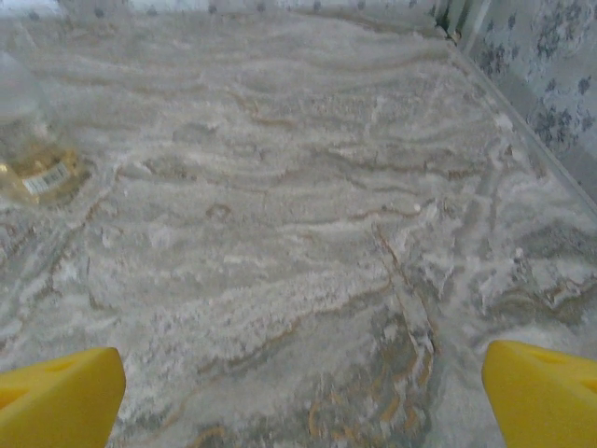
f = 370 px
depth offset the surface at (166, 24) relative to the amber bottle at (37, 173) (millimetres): 156
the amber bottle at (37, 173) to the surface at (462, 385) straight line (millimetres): 250
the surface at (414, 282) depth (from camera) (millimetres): 199
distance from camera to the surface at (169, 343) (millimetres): 174
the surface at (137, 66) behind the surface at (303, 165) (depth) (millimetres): 65
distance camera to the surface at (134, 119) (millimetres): 272
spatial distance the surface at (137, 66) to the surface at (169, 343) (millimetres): 252
